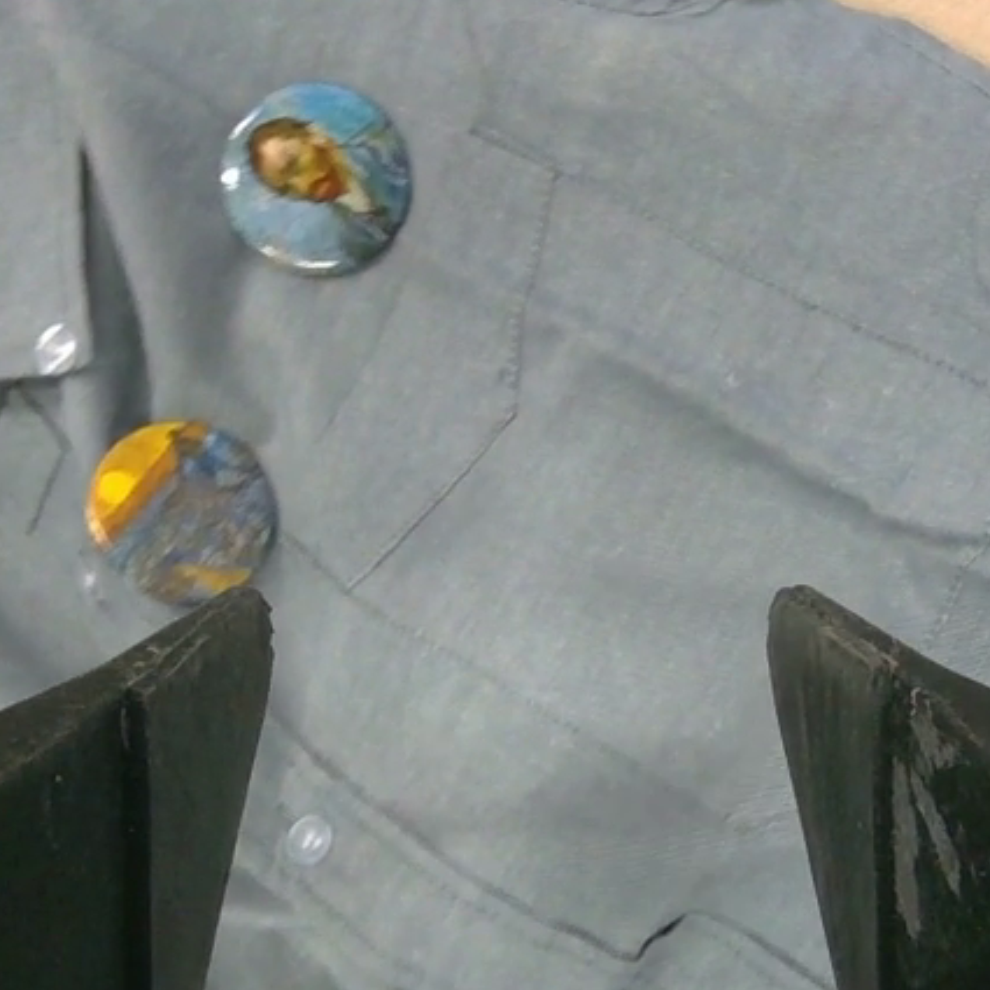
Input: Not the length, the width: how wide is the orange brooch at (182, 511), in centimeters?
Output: Roughly 4.4 cm.
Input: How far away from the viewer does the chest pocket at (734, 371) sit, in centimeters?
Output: Roughly 22.2 cm.
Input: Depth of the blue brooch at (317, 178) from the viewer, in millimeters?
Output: Roughly 240 mm.
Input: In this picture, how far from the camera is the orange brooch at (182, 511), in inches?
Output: Roughly 9.5 in.
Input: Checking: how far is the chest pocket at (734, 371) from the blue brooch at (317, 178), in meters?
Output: Roughly 0.108 m.
